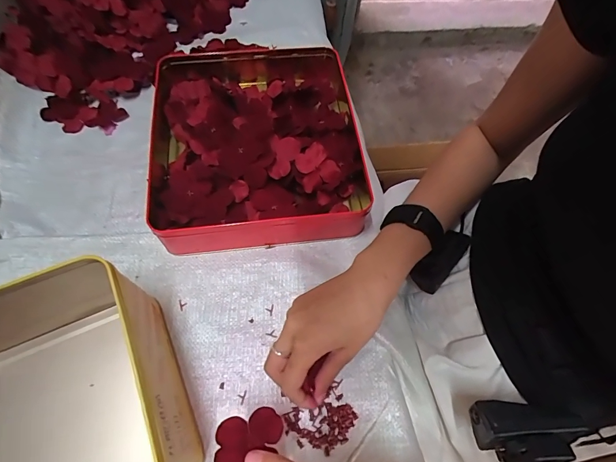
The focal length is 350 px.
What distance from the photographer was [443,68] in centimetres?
148.4

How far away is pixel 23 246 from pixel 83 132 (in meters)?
0.166

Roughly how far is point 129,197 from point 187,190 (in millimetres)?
93

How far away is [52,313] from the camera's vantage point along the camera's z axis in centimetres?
35.0

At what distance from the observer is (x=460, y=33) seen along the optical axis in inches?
60.82

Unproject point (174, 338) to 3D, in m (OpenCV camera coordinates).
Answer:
(-0.137, 0.110, 0.359)

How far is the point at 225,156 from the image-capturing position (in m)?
0.406

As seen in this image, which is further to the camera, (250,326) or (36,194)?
(36,194)

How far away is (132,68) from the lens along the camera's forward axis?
0.494 meters

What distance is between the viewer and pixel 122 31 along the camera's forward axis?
1.623ft

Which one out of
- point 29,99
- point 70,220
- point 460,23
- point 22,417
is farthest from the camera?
point 460,23

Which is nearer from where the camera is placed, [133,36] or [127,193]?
[127,193]

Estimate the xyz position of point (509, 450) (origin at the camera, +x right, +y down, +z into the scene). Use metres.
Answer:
(0.139, 0.151, 0.241)

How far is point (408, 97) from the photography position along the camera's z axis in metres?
1.413

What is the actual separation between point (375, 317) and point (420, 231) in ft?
0.310

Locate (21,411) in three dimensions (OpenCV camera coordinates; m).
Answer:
(-0.263, 0.166, 0.322)

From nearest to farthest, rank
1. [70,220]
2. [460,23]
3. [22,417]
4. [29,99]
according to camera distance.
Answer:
1. [22,417]
2. [70,220]
3. [29,99]
4. [460,23]

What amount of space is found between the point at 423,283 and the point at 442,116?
3.996ft

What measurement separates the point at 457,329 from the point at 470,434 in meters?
0.094

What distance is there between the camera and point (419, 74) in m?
1.468

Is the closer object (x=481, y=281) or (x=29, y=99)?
(x=481, y=281)

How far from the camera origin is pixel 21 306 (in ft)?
1.143

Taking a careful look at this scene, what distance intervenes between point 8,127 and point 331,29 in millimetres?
656
